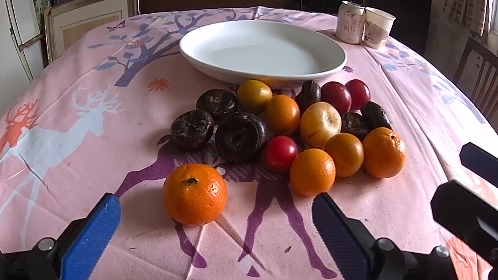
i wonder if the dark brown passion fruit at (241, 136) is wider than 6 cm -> No
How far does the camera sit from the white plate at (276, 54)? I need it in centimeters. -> 36.0 cm
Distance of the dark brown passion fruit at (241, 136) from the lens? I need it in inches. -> 7.7 in
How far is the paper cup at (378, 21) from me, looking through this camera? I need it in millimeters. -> 368 mm
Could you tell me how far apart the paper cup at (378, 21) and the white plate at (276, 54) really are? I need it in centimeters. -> 26.7 cm
